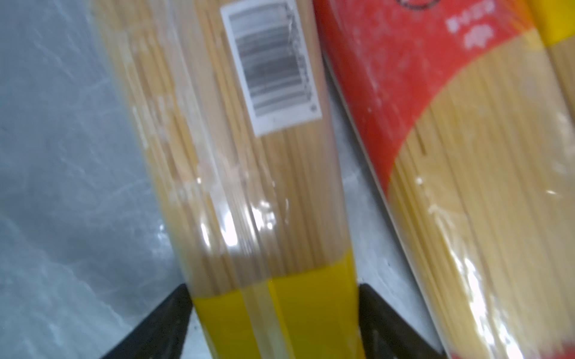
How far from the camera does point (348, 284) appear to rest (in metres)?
0.079

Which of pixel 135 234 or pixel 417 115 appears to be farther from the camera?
pixel 135 234

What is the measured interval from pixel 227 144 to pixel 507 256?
0.373 ft

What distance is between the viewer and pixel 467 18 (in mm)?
70

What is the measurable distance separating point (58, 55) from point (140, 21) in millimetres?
57

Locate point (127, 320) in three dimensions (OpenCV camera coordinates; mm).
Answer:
(-75, 66, 102)

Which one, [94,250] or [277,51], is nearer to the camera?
[277,51]

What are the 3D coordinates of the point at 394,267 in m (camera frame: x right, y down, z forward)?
(0.071, 0.048, 0.119)

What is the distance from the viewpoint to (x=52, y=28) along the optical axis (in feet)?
0.281

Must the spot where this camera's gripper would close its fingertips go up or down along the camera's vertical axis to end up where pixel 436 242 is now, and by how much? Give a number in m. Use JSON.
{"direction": "up", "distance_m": 0.029}

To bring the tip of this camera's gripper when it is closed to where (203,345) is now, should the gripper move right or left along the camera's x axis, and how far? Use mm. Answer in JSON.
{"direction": "left", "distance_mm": 38}

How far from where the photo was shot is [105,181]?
0.094 metres

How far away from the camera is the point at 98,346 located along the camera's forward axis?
101mm

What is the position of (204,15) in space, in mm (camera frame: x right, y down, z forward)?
(-23, -49, 63)

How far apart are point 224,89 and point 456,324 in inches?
4.97

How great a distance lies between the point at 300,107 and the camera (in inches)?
2.69

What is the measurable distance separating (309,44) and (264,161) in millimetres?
40

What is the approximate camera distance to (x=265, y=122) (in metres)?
0.066

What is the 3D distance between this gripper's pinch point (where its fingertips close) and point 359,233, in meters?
0.057

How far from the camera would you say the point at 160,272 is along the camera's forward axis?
10.2cm

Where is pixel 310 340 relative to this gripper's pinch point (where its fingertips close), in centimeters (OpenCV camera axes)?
(1.4, 0.5, -1.8)

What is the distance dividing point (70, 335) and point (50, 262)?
36 mm

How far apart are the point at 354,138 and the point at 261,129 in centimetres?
6.3

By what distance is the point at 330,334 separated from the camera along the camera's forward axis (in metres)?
0.077

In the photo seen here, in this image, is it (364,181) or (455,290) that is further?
(364,181)
